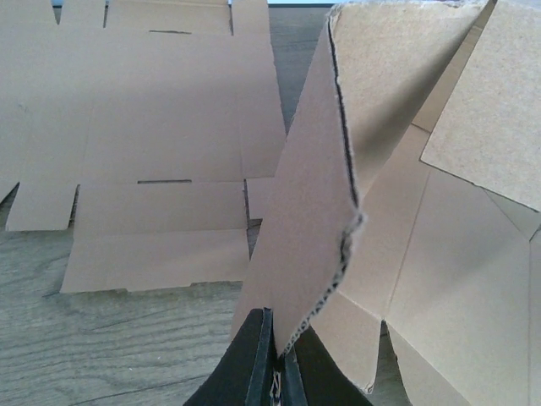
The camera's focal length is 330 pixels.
Question: Distance of the surface at [498, 247] from the lens?
1) 38.1 centimeters 2) 61.7 centimeters
Answer: 1) 38.1 centimeters

Question: Let me know the depth of the surface at [73, 106].
1) 40.2 centimeters 2) 23.4 centimeters
Answer: 1) 40.2 centimeters

Question: Is the surface at [269, 312] in front of the surface at [505, 267], as seen from the camera?
1) No 2) Yes
Answer: 2) Yes

